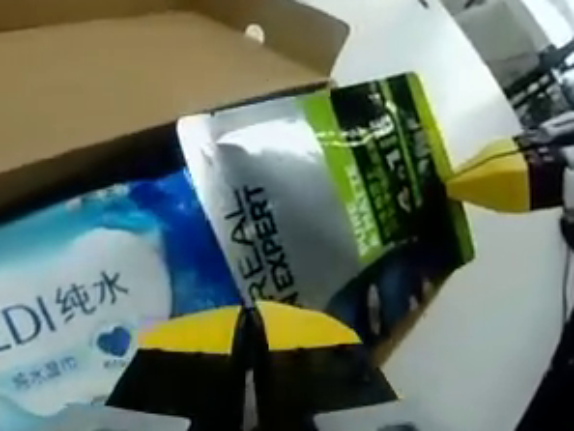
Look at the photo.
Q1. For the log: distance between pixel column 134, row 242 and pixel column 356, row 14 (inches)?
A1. ~17.8 in

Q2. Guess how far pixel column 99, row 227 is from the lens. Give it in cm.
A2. Pixel column 99, row 227 sits about 17.2 cm away.

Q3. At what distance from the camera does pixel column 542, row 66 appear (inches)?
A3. 33.0 in from the camera.

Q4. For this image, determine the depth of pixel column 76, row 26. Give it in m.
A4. I'd say 0.236 m.

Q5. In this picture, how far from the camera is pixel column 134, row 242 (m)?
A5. Its depth is about 0.179 m.

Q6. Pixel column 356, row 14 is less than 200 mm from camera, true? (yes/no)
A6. no

